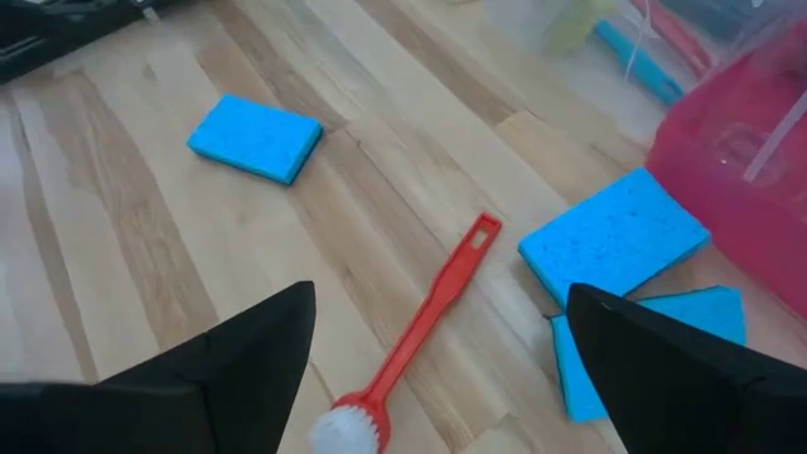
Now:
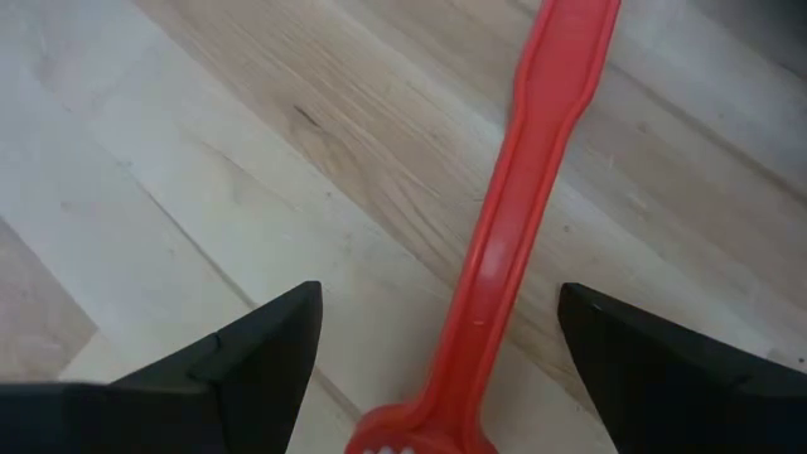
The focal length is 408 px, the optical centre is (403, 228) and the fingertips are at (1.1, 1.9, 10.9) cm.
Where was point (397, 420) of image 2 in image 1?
[353, 395]
